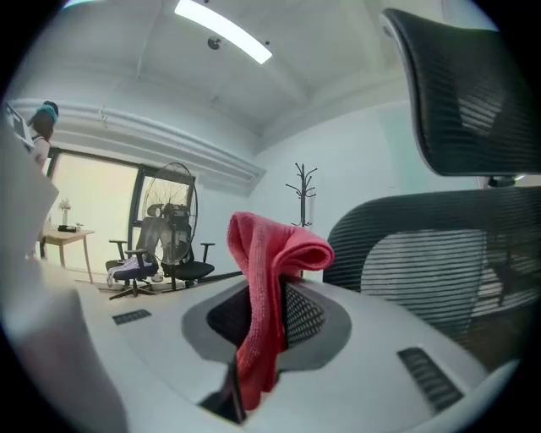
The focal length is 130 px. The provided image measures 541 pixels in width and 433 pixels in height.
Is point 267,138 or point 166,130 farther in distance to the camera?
point 267,138

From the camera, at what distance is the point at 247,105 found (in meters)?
2.045

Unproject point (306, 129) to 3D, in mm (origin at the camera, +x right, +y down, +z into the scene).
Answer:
(543, -1307, 1740)

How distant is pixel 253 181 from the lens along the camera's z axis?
8.185ft

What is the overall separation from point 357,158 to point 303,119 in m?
1.233

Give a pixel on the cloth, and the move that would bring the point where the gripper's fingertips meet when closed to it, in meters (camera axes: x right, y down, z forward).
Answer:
(261, 288), offset (0.000, -0.001, -0.027)

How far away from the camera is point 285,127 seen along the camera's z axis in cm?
209.4

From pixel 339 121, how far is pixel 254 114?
1782 millimetres

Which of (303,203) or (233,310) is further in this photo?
(303,203)

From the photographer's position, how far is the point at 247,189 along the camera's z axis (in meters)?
2.599

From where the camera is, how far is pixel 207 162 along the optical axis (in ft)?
6.403

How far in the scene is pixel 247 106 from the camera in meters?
2.087

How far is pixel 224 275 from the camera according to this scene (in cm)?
209.5

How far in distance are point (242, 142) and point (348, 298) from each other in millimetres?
2834

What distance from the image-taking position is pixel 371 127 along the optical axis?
3.472ft

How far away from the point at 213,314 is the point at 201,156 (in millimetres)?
2199

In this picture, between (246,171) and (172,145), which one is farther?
(246,171)

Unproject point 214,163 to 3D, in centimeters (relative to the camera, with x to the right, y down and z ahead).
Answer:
(-99.8, -86.8, 202.2)
